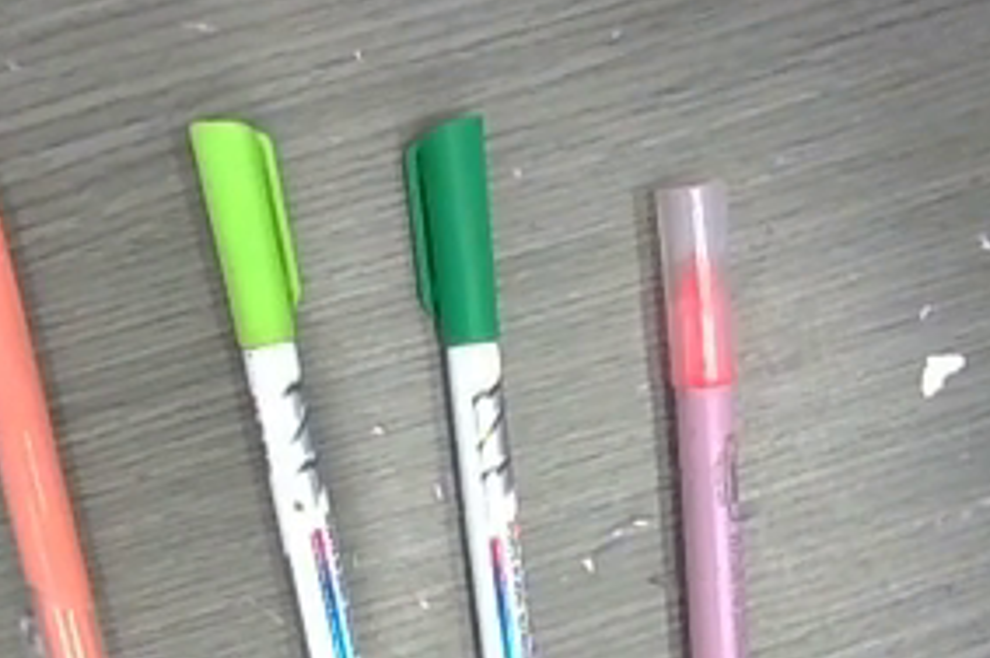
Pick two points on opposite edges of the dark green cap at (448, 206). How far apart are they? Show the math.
Real size ≈ 4.0 cm
Opposite edges: (442, 122), (460, 342)
Size in the image = √((460 − 442)² + (342 − 122)²) = 221 px
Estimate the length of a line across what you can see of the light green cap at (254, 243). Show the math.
Real size ≈ 4.1 cm
Opposite edges: (226, 120), (277, 342)
Size in the image = √((277 − 226)² + (342 − 120)²) = 228 px
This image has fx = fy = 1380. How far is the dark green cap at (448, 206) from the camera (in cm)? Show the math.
Depth = focal length × real size / size in the image = 1380 × 4.0 / 221 = 25.0 cm
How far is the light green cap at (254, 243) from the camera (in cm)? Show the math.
Depth = focal length × real size / size in the image = 1380 × 4.1 / 228 = 24.8 cm
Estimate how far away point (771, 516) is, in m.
0.281
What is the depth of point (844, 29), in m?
0.268
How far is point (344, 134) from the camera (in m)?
0.260
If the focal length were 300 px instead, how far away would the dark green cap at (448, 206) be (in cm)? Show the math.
Depth = focal length × real size / size in the image = 300 × 4.0 / 221 = 5.4 cm
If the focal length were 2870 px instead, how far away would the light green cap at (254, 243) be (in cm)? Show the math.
Depth = focal length × real size / size in the image = 2870 × 4.1 / 228 = 51.6 cm
